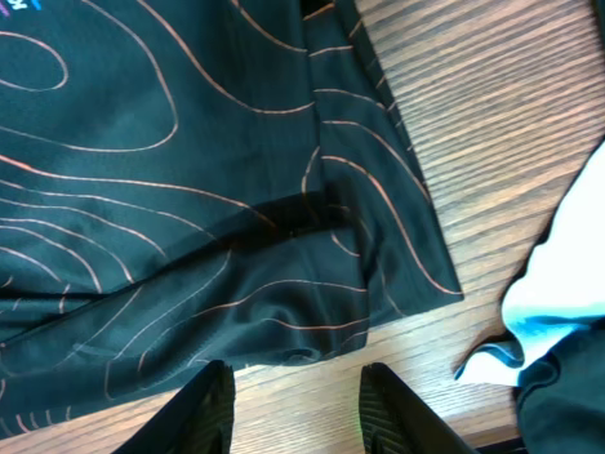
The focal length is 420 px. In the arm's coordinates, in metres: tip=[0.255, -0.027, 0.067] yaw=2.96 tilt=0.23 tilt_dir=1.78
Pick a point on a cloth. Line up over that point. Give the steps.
Cloth: pixel (590, 268)
Where the gripper would land: (278, 207)
Offset right in the picture: about 0.133 m
Offset up in the picture: about -0.036 m
Picture right, in the arm's axes = (cos(yaw), sin(yaw)) = (cos(2.96), sin(2.96)) = (-0.984, 0.181)
Picture up, in the arm's axes = (-sin(yaw), cos(yaw)) = (-0.181, -0.984)
Move = offset right * picture right + offset up * picture up = 0.133 * (-0.984, 0.181) + (-0.036) * (-0.181, -0.984) = (-0.124, 0.059) m
New position = tip + move = (0.255, -0.027) + (-0.124, 0.059) = (0.131, 0.032) m
Distance to move = sqrt((-0.124)^2 + 0.059^2) = 0.137 m
Lined up before moving (within 0.02 m)? 0.137 >= 0.02, so no
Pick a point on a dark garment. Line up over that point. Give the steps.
Dark garment: pixel (160, 213)
Where the gripper would land: (278, 207)
Offset right in the picture: about -0.044 m
Offset up in the picture: about -0.002 m
Picture right, in the arm's axes = (cos(yaw), sin(yaw)) = (cos(2.96), sin(2.96)) = (-0.984, 0.181)
Picture up, in the arm's axes = (-sin(yaw), cos(yaw)) = (-0.181, -0.984)
Move = offset right * picture right + offset up * picture up = -0.044 * (-0.984, 0.181) + (-0.002) * (-0.181, -0.984) = (0.044, -0.006) m
New position = tip + move = (0.255, -0.027) + (0.044, -0.006) = (0.299, -0.033) m
Distance to move = sqrt(0.044^2 + (-0.006)^2) = 0.044 m
Lined up before moving (within 0.02 m)? 0.044 >= 0.02, so no
